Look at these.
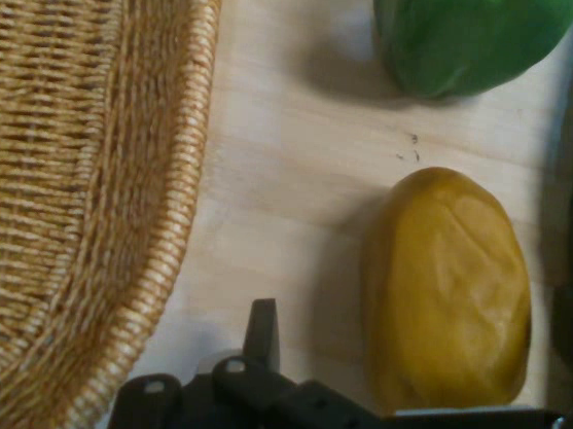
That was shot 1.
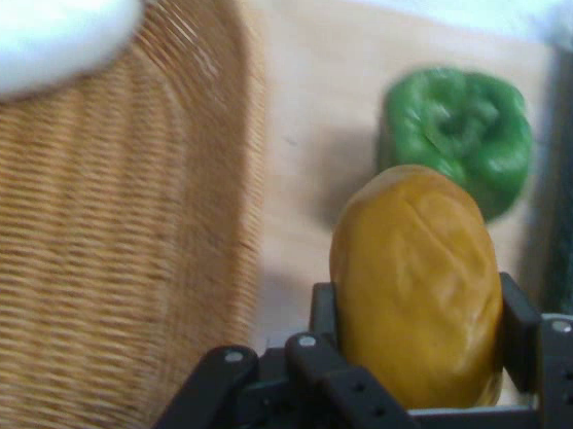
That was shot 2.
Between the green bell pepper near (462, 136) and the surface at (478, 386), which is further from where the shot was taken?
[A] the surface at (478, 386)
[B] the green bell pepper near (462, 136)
B
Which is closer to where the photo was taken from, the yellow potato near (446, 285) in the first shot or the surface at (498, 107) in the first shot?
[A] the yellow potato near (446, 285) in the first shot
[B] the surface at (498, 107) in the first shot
A
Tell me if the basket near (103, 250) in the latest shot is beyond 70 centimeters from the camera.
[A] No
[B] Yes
A
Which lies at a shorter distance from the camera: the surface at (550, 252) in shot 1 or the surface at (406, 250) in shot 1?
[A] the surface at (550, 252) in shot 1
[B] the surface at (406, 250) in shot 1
B
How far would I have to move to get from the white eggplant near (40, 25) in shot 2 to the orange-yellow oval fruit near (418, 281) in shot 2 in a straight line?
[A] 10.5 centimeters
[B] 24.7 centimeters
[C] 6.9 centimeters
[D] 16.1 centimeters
B
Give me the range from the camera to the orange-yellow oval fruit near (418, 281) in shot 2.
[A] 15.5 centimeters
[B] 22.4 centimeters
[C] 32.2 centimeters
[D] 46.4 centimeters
A
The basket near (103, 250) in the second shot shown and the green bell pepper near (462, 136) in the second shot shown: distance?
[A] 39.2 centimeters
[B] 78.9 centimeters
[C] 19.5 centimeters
C
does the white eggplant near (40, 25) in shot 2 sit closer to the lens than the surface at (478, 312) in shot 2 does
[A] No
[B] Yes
A
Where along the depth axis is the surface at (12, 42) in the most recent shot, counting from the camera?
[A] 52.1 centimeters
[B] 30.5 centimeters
B
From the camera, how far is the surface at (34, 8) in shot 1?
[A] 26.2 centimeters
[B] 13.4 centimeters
A
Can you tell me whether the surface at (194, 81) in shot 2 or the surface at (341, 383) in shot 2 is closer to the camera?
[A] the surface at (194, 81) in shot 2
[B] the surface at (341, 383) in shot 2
B
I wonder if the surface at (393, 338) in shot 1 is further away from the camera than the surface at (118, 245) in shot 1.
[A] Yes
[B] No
B
